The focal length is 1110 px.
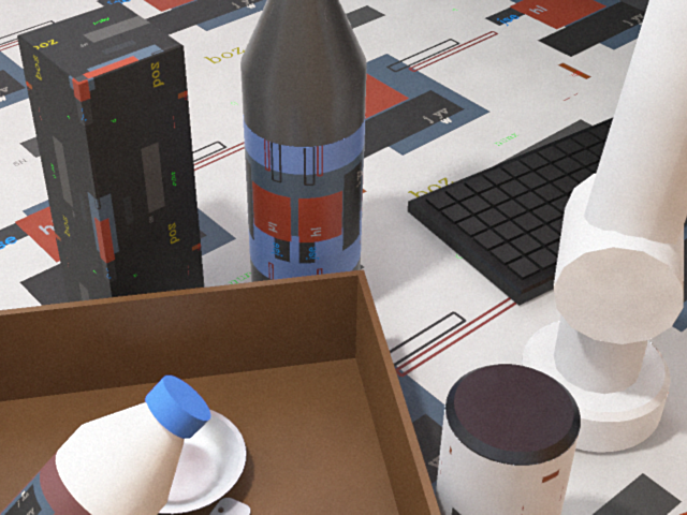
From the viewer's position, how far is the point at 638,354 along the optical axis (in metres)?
0.66

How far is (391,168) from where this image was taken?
35.74 inches

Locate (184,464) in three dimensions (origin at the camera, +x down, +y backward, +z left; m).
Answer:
(0.122, -0.659, 0.094)

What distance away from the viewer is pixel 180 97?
0.65 meters

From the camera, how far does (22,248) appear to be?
822 mm

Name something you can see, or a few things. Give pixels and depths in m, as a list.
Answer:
- bottle [118,459]: 0.519 m
- box [115,152]: 0.636 m

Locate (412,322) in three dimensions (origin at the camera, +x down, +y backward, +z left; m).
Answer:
(0.045, -0.767, -0.048)

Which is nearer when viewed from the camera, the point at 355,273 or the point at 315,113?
the point at 315,113

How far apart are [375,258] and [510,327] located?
0.12m

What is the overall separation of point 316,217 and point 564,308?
16.9cm

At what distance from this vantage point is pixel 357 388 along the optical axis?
0.71 metres

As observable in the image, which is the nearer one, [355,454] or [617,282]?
[617,282]

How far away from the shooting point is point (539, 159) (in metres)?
0.89

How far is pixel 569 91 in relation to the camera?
39.57 inches

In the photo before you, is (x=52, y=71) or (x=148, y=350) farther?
(x=148, y=350)

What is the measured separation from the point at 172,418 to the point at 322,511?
0.15 meters

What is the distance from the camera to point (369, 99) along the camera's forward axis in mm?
990

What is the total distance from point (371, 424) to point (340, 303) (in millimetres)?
78
